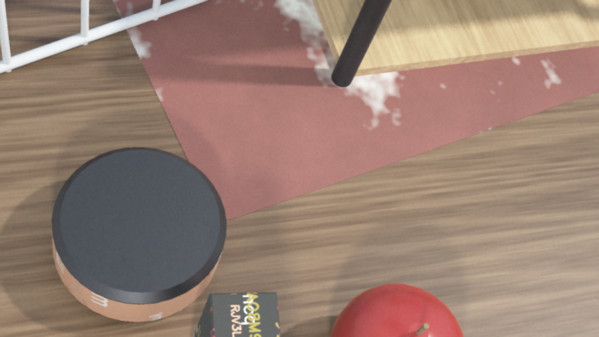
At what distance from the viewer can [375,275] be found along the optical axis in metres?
0.466

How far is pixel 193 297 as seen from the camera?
16.60 inches

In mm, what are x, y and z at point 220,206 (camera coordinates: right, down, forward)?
(-40, 19, 427)

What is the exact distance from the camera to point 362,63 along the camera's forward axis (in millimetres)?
525

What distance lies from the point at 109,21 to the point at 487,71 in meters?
0.244

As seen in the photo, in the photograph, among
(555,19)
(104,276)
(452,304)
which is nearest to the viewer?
(104,276)

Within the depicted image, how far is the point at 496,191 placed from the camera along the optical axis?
1.680 ft

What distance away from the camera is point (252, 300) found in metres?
0.355

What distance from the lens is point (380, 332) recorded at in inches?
15.24

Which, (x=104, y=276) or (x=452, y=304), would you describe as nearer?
(x=104, y=276)

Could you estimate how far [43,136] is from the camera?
1.512ft

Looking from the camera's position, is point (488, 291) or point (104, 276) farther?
point (488, 291)

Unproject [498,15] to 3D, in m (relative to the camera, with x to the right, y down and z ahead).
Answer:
(0.135, -0.104, 0.573)

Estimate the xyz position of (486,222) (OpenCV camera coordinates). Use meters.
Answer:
(0.110, 0.032, 0.499)

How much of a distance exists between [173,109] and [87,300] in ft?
0.425

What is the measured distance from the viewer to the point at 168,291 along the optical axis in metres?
0.399

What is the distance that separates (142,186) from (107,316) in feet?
0.216

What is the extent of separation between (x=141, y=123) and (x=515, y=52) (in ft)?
0.834

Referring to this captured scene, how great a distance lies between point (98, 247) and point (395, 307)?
143mm

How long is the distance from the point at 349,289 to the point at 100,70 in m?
0.190

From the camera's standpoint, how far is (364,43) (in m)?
0.485

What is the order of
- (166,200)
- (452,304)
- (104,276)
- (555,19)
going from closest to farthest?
(104,276), (166,200), (452,304), (555,19)

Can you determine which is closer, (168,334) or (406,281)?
(168,334)
